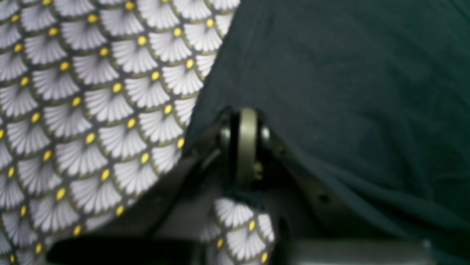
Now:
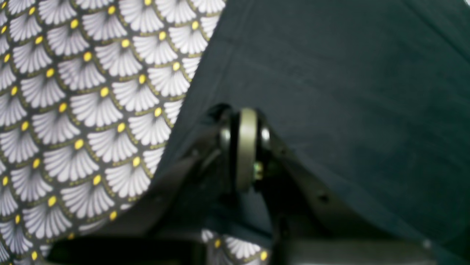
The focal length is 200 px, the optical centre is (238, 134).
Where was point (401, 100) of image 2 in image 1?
[426, 40]
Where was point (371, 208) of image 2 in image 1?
[397, 134]
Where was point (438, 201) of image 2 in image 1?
[457, 136]
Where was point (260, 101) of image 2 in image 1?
[300, 24]
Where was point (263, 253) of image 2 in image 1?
hidden
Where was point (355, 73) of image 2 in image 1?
[386, 11]
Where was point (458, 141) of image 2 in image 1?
out of view
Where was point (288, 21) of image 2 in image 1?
out of view
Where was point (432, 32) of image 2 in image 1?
out of view
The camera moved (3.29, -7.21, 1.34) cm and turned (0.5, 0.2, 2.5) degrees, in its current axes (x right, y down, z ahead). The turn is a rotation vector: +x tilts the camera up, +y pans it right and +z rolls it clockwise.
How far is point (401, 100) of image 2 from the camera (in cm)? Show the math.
Same point in image 1: (426, 40)
Lens distortion: small
Without the rotation = (426, 40) rotated by (-0.5, -0.2, -2.5) degrees = (420, 34)
Parallax in y = 34 - 100 = -66 px
Pixels from centre = 34 - 134 = -100 px
Depth = (focal length * move down - pixels from centre * move ahead) / parallax = (200 * (-7.21) - (-100) * 1.34) / (-66) = (-1442 - (-134)) / (-66) = -1308 / (-66) = 19.8 cm
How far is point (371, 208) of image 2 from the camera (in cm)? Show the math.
Same point in image 1: (397, 134)
Lens distortion: small
Without the rotation = (397, 134) rotated by (-0.5, -0.2, -2.5) degrees = (396, 129)
Parallax in y = 129 - 208 = -79 px
Pixels from centre = 129 - 134 = -5 px
Depth = (focal length * move down - pixels from centre * move ahead) / parallax = (200 * (-7.21) - (-5) * 1.34) / (-79) = (-1442 - (-6.7)) / (-79) = -1435.3 / (-79) = 18.2 cm
